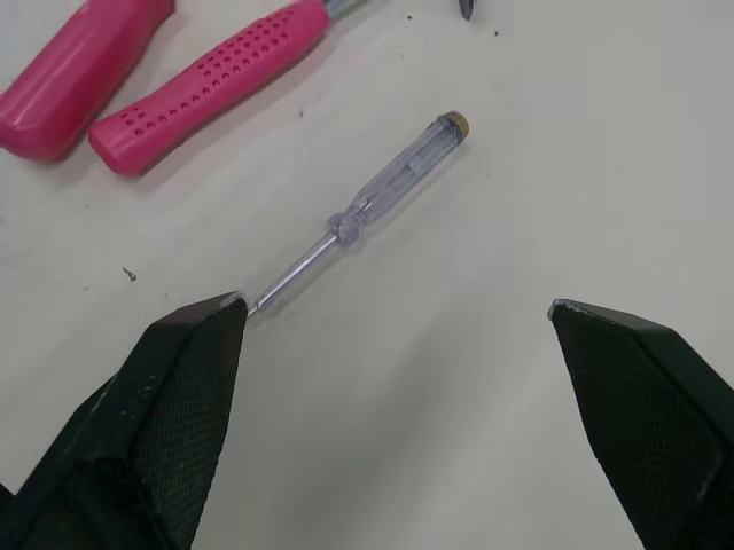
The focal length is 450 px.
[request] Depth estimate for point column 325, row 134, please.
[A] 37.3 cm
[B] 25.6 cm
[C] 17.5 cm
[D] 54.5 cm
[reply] [C]
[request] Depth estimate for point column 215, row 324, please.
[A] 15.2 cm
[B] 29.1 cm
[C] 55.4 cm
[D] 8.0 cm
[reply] [D]
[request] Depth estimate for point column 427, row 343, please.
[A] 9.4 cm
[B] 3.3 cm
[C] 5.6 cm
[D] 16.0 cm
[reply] [D]
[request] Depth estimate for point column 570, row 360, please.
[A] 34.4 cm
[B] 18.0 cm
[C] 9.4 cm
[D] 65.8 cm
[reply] [C]
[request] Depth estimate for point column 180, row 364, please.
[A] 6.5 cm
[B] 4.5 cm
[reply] [A]
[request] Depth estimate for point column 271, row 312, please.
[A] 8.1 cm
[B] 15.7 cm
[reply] [B]
